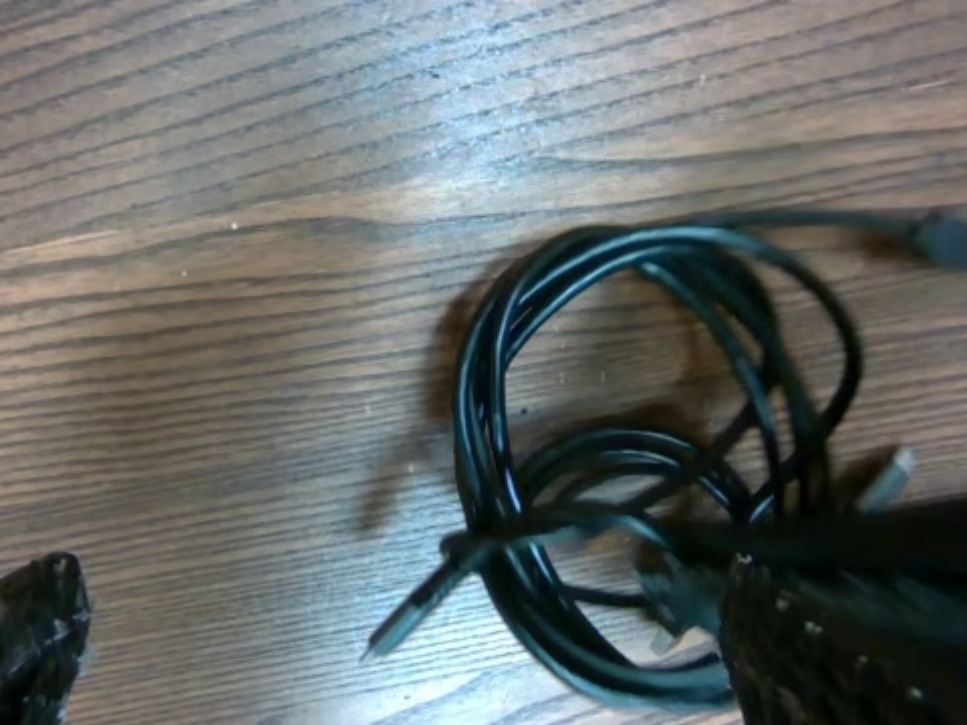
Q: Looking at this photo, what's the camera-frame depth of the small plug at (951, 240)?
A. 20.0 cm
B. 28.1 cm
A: A
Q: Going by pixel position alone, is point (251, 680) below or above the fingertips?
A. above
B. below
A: B
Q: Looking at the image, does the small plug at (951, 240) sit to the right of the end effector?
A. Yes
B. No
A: A
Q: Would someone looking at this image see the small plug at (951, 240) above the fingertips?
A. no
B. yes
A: B
